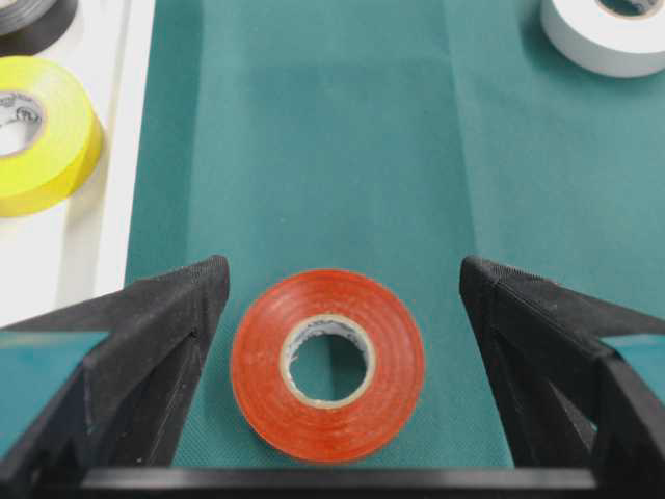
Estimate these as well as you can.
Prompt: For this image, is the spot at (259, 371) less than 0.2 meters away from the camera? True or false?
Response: False.

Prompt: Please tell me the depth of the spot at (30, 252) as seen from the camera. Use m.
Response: 0.285 meters.

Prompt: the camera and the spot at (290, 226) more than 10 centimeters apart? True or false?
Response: True.

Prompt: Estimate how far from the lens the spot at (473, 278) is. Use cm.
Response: 15.1 centimeters.

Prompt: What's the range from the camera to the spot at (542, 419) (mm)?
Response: 128 millimeters.

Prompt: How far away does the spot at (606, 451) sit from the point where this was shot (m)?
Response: 0.092 meters.

